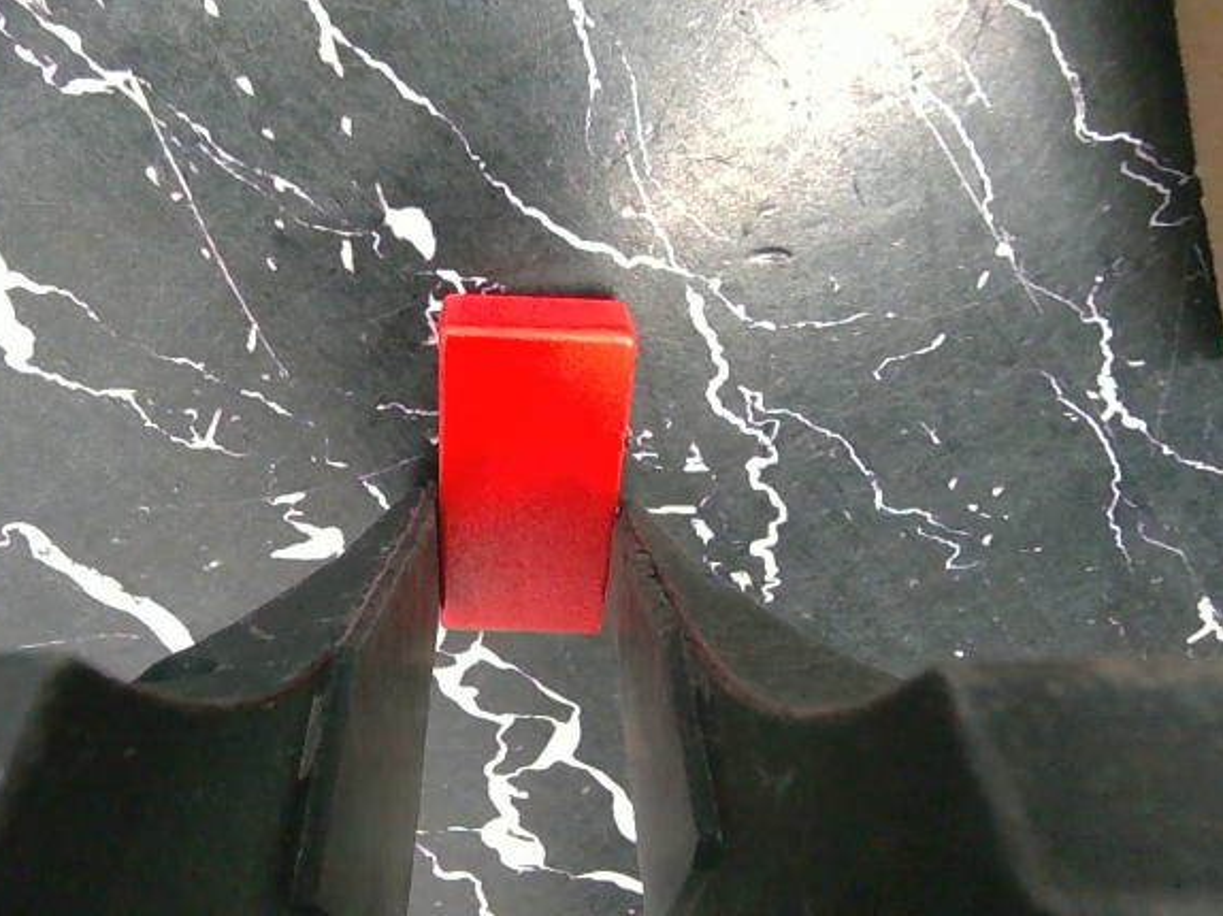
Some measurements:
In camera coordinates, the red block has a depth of 0.122 meters.
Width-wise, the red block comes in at 0.028 meters.
